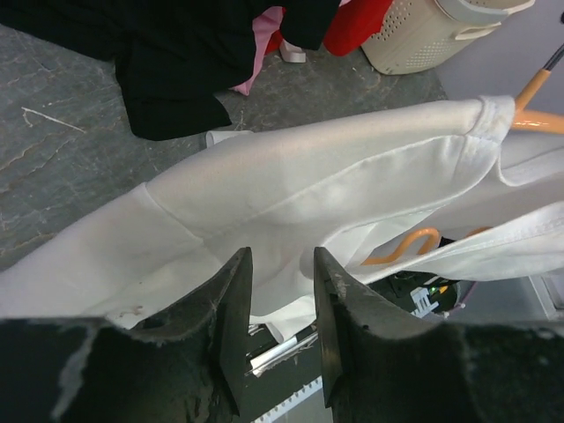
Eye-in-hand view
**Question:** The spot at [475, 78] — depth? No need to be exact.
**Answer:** around 727 mm

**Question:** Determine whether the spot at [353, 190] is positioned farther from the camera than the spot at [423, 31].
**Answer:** nope

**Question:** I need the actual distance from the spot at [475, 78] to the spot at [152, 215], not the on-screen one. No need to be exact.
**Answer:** around 796 mm

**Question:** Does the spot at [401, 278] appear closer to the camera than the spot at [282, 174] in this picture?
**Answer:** nope

